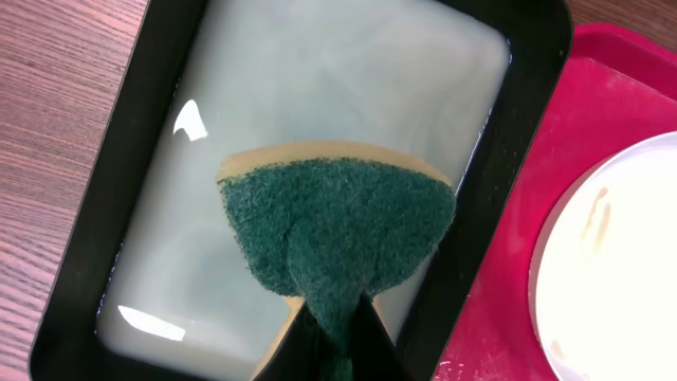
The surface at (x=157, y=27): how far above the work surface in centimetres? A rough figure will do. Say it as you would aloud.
Four centimetres

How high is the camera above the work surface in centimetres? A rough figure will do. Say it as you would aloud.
Twenty centimetres

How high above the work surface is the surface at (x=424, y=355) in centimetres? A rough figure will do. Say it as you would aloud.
Three centimetres

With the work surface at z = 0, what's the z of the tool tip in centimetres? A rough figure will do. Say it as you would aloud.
Eleven centimetres

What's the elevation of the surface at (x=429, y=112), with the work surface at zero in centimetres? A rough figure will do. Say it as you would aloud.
Zero centimetres

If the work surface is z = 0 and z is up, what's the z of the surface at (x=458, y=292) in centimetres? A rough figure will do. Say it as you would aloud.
Four centimetres

